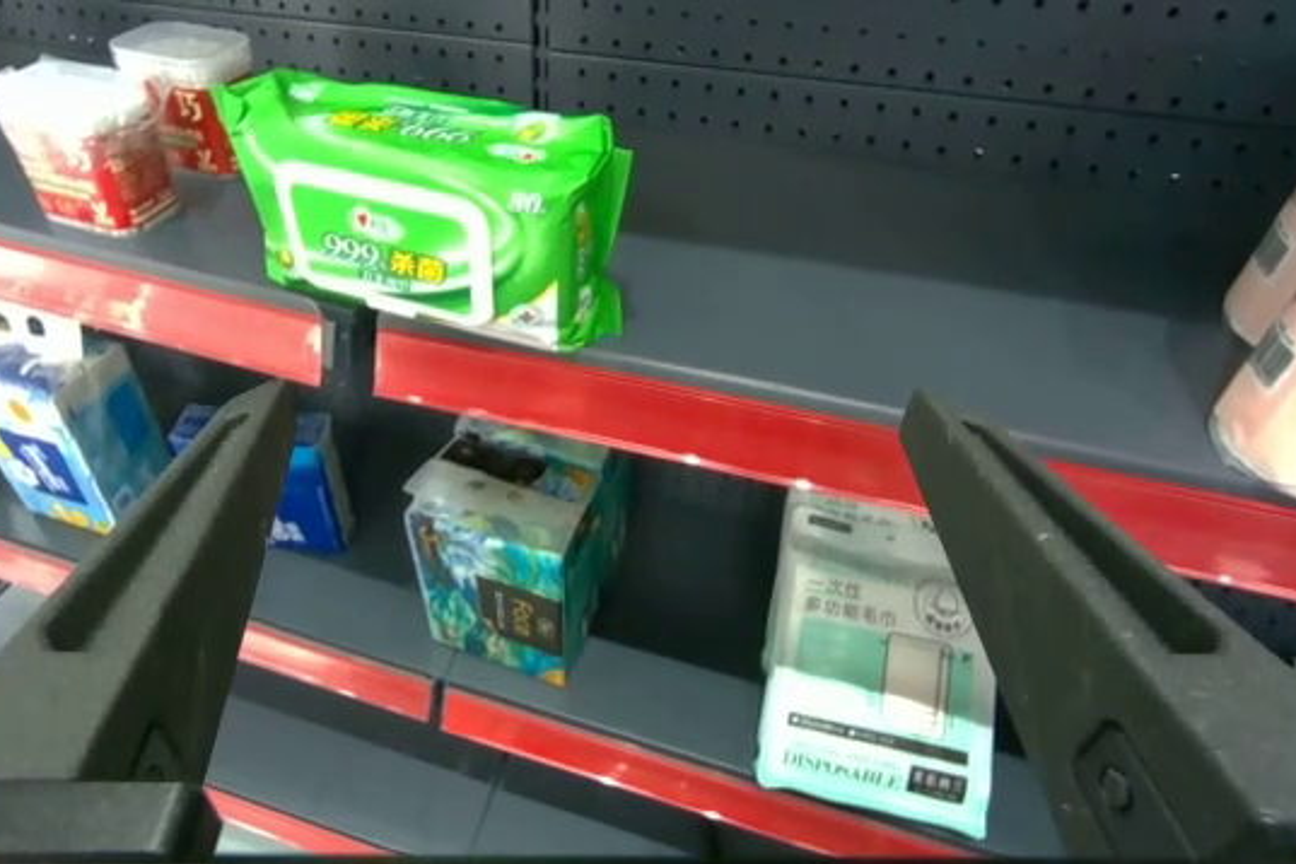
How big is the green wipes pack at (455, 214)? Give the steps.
Physical span ~ 18.4 cm
Endpoints: (248, 183), (613, 238)
Span in pixels = sqrt((613 - 248)**2 + (238 - 183)**2) = 369 px
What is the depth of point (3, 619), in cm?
124.2
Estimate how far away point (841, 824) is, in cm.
62.6
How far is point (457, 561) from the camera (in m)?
0.629
